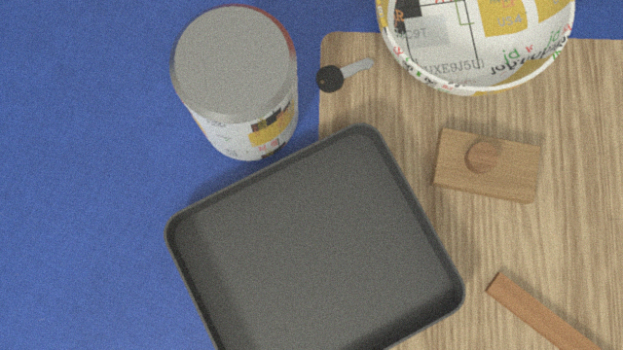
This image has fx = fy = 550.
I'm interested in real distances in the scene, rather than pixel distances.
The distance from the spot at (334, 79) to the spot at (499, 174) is 14.3 cm.
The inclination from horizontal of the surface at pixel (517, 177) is 0°.
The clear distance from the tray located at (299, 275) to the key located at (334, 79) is 3.5 cm.
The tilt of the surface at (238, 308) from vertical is 90°.
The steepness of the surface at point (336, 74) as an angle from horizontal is 1°.
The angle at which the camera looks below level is 79°.
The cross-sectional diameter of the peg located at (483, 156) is 2.1 cm.
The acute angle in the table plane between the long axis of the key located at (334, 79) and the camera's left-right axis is 23°.
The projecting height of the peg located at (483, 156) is 1.1 cm.
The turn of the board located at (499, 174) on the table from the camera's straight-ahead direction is 83°.
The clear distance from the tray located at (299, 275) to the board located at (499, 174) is 2.0 cm.
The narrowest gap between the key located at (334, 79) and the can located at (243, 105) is 2.0 cm.
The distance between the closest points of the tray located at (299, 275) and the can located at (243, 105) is 1.1 cm.
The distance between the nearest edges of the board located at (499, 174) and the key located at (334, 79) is 7.2 cm.
